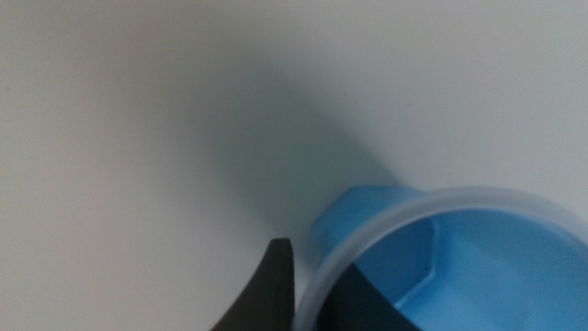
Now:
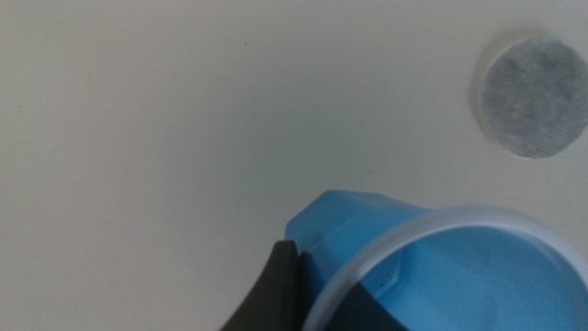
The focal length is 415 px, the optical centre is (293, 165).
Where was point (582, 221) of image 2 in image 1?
out of view
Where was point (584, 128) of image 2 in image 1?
out of view
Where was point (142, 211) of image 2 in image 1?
[192, 206]
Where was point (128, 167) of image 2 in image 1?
[167, 116]
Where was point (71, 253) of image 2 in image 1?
[51, 278]
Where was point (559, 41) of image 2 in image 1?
out of view
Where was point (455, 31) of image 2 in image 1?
out of view
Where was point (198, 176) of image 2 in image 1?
[305, 141]
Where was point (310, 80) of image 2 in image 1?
out of view
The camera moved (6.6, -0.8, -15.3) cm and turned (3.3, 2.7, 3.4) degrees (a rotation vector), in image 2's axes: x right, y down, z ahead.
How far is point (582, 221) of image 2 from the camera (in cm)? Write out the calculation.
In image 1: out of view, so can't triangulate
Depth by eye ≈ 32.8 cm
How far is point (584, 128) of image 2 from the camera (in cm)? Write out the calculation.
In image 1: out of view, so can't triangulate
Depth by eye ≈ 31.8 cm
